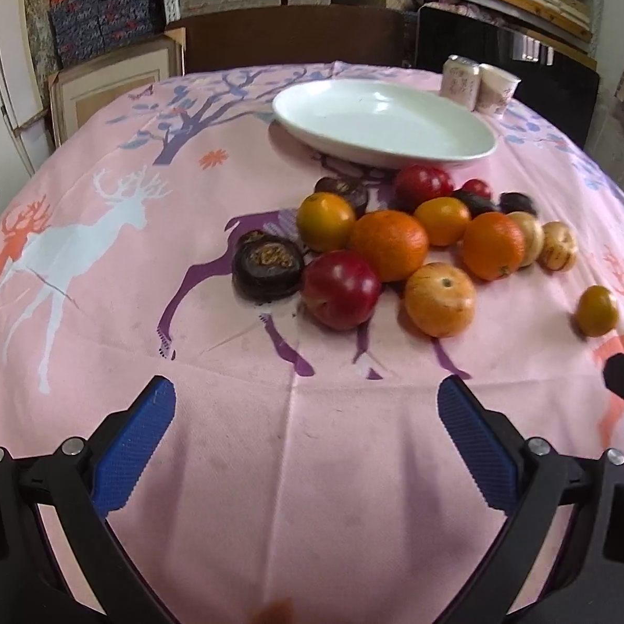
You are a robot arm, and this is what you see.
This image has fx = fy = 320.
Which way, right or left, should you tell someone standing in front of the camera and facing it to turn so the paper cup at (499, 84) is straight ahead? Left.
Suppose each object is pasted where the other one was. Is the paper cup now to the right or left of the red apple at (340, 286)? Left.
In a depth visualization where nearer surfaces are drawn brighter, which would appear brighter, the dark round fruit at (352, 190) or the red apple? The red apple.
